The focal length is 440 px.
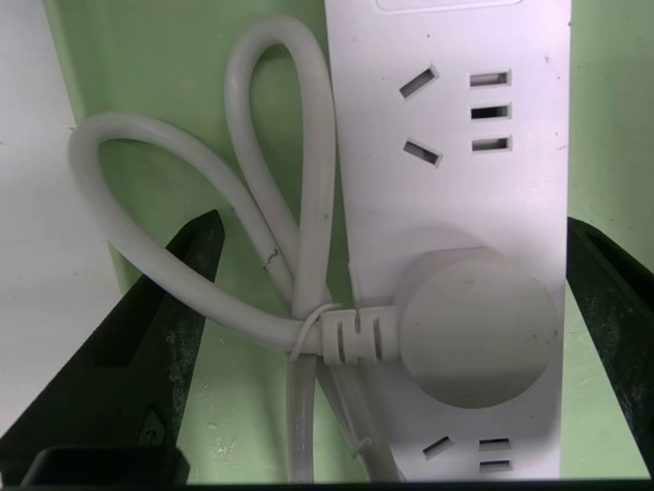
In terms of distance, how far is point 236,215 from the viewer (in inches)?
4.97

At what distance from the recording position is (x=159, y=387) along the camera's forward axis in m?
0.080

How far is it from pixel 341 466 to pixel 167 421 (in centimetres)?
8.3

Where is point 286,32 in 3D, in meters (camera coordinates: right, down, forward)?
(-0.010, -0.051, 0.107)

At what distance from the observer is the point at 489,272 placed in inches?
3.18

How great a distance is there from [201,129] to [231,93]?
0.013m

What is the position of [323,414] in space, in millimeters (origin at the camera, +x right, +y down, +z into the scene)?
(-1, 54, 141)

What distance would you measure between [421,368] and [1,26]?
5.37 inches

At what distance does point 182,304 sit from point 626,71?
0.124 meters

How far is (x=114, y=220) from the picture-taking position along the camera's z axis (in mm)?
93

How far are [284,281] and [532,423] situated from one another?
0.069 m

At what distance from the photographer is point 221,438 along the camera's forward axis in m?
0.146

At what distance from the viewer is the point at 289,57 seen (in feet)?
0.378

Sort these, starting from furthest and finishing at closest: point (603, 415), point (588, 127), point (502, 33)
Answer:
point (603, 415)
point (588, 127)
point (502, 33)

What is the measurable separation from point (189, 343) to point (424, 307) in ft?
0.168

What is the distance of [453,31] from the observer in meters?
0.084

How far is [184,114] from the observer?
0.121 m

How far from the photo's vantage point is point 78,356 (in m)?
0.077

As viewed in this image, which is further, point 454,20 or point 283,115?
point 283,115

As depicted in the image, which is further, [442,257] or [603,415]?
[603,415]

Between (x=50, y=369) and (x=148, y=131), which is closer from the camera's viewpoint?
(x=148, y=131)

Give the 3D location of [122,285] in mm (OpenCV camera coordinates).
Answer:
(-61, 12, 135)

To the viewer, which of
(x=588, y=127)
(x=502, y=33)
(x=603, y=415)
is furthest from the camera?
(x=603, y=415)
